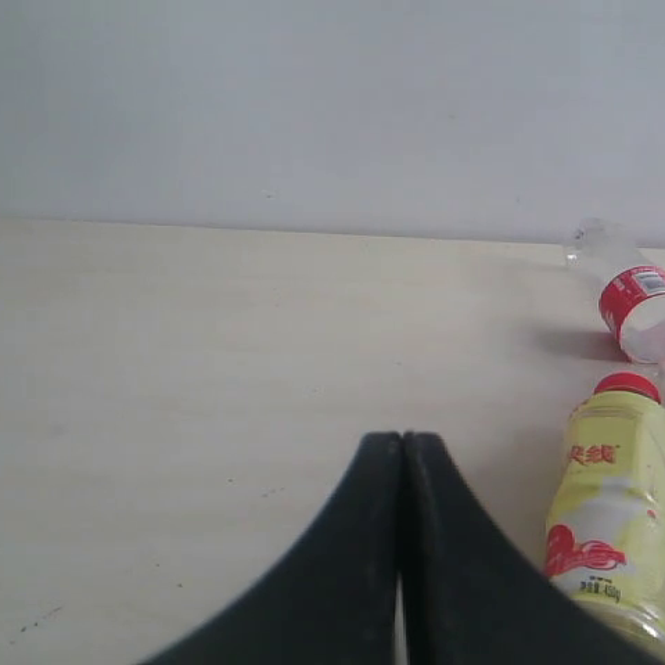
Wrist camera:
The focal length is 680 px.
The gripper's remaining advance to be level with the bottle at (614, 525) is 14.8 centimeters.
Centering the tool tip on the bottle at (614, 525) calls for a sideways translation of 9.3 centimeters right.
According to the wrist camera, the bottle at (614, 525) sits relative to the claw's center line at 12.7 centimeters down.
